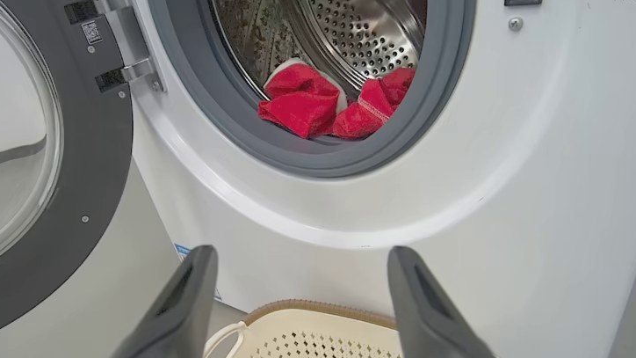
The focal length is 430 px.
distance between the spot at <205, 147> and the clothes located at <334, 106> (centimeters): 16.9
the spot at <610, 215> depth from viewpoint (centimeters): 31.3
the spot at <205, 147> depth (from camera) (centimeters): 54.9
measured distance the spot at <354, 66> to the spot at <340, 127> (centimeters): 31.7
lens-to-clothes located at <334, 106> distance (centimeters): 51.1
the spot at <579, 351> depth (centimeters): 38.2
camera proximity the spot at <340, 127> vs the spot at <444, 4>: spot at <444, 4>
